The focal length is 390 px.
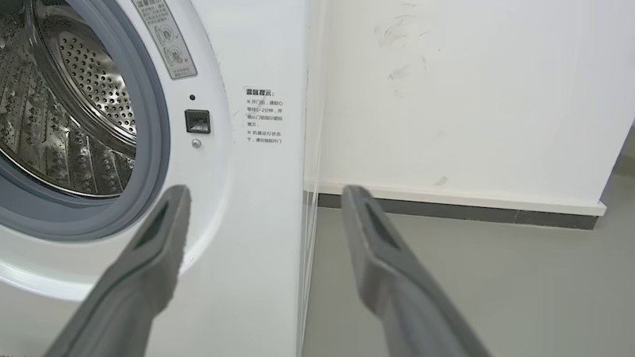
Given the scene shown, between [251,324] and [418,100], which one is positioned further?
[418,100]

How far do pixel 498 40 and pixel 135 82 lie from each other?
29.94 inches

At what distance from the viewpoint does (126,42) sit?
1.011 ft

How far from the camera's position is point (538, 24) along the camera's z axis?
0.81 meters

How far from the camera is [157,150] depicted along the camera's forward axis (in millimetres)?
358

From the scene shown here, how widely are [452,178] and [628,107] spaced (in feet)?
1.21

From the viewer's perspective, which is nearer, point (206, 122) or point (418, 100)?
point (206, 122)

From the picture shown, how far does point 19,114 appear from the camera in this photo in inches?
21.88

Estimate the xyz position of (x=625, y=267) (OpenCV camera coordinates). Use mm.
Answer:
(667, 195, 919)

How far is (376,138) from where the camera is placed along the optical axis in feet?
3.19

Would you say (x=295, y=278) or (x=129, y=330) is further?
(x=295, y=278)

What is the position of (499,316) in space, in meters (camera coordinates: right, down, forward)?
(0.343, 0.263, 0.786)

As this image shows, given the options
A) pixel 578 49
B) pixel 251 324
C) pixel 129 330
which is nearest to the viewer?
pixel 129 330

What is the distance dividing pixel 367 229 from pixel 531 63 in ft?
2.96

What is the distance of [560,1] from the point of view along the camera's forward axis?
79.0cm

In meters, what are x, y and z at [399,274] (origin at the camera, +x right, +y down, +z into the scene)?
(0.017, 0.020, 0.084)

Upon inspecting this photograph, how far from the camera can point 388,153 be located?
98.9 cm

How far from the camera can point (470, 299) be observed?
81.9 cm

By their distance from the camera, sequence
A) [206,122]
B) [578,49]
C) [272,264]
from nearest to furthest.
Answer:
[206,122] → [272,264] → [578,49]

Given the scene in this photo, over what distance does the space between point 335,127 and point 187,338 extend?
2.063 feet

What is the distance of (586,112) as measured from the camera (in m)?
0.89

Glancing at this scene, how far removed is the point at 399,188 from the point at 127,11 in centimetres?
83.6

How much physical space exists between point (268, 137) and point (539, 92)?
76.5 centimetres
